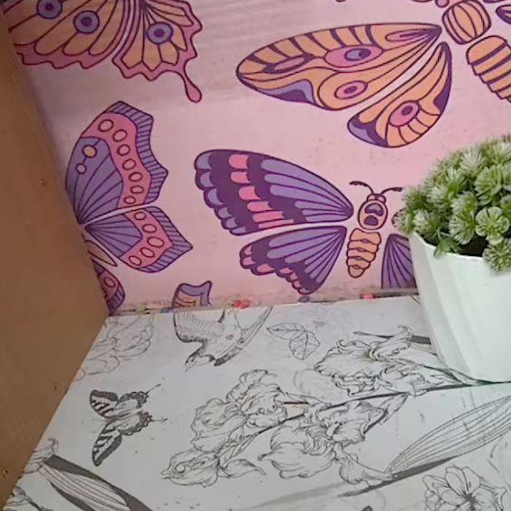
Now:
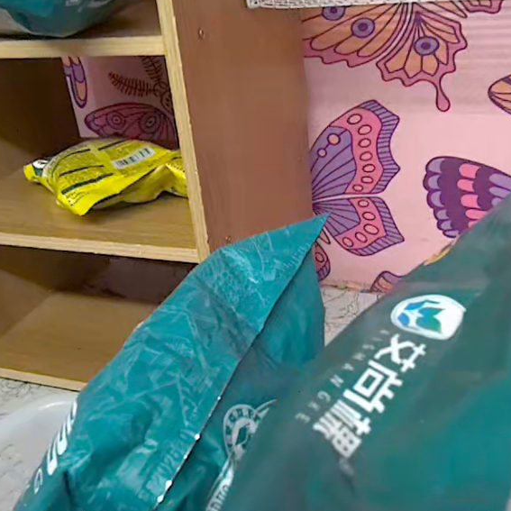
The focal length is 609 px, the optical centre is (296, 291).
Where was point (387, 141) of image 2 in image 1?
[147, 144]
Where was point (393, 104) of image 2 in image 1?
[142, 103]
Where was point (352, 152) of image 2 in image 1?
[114, 162]
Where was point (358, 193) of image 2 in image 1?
[131, 206]
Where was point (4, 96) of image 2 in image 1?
out of view
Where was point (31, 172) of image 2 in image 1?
out of view
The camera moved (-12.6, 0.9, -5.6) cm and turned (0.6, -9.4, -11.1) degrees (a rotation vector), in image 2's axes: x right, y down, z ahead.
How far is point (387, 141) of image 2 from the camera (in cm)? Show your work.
Match in image 1: (147, 144)
Lens distortion: small, but non-square pixels can throw off triangulation
Estimated depth ≈ 69.8 cm
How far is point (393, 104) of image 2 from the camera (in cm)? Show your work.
Match in image 1: (142, 103)
Lens distortion: small, but non-square pixels can throw off triangulation
Estimated depth ≈ 67.7 cm
